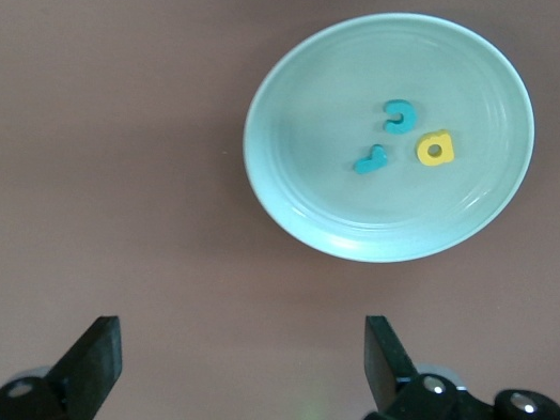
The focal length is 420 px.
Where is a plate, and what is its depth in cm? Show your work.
Position in the image: (388, 136)
Edge pixels: (243, 138), (533, 138)
Span in pixels = 533 - 243 = 290 px
Actual span ≈ 19.4 cm
Depth = focal length × actual span / span in pixels = 420 × 19.4 / 290 = 28.1 cm
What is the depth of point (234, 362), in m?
0.48
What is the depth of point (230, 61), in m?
0.29
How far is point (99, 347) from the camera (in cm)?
13.1
